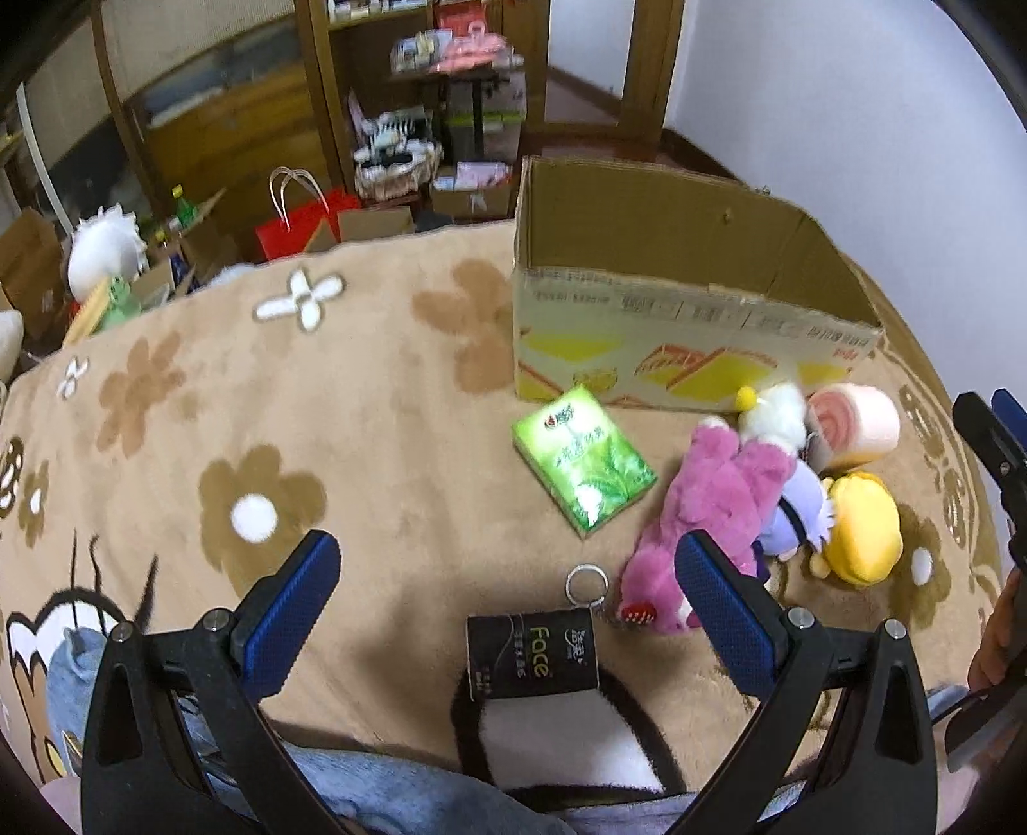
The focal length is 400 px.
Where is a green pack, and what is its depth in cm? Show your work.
Pixel: (572, 444)
Edge pixels: (545, 405), (620, 509)
Size in the image = √((620 - 545)² + (509 - 405)²) = 128 px
Real size ≈ 7.3 cm
Distance from the camera = focal length × real size / size in the image = 400 × 7.3 / 128 = 22.8 cm
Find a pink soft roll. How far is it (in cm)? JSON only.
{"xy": [846, 407], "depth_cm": 18.2}
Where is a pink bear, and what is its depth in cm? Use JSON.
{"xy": [725, 491], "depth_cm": 15.1}
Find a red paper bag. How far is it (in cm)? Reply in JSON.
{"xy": [283, 236], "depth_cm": 65.7}
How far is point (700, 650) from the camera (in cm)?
18.5
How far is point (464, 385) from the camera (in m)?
0.275
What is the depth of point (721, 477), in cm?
15.5
